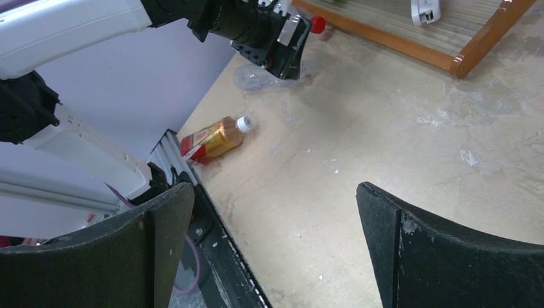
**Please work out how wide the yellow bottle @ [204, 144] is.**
6.5 cm wide.

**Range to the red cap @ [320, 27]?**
It's roughly 54.9 cm from the lens.

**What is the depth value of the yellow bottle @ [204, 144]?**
Roughly 59.9 cm from the viewpoint.

